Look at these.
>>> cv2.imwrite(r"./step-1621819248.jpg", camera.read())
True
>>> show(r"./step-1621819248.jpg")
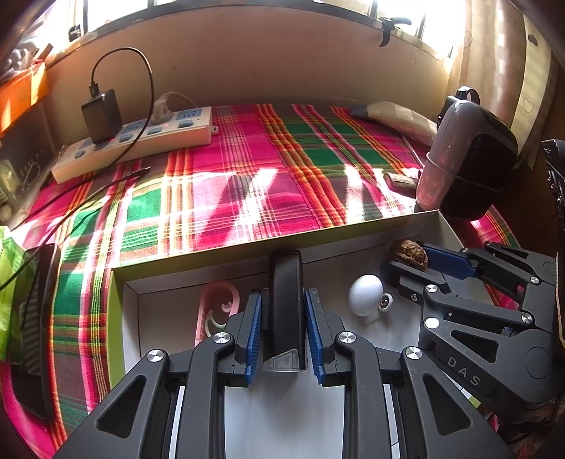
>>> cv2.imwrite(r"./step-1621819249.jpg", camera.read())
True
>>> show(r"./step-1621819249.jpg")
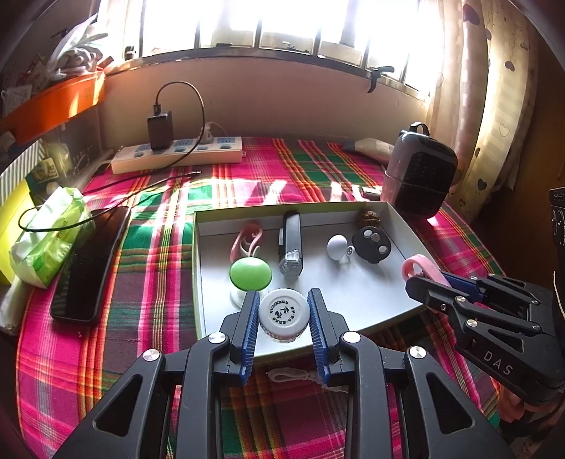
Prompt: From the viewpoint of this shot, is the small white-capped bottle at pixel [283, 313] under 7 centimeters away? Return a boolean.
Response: false

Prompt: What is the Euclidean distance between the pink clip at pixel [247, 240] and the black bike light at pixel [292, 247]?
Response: 4.8 centimeters

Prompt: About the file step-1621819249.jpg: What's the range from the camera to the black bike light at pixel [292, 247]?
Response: 20.1 centimeters

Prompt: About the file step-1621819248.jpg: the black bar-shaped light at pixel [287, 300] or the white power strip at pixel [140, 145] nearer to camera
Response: the black bar-shaped light

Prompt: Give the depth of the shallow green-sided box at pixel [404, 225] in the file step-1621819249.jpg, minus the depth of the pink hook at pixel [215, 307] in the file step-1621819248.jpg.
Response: 12.8 centimeters

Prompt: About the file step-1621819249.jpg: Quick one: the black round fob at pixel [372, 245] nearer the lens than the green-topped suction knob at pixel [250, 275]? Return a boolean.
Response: false

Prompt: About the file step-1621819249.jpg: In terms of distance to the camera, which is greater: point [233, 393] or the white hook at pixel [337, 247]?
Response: the white hook at pixel [337, 247]

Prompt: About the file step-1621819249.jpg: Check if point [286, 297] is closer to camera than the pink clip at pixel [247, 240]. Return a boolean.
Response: true

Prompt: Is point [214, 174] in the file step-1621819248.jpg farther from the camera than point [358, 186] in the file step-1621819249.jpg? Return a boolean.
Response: false

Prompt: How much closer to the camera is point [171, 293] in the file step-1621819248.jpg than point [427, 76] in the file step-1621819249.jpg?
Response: 33.6 centimeters

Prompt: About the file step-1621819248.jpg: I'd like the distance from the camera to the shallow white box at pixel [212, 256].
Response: 11.3 centimeters

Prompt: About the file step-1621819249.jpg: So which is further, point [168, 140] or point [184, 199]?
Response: point [168, 140]

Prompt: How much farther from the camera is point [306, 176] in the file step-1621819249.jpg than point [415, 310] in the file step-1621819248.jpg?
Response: 23.7 centimeters

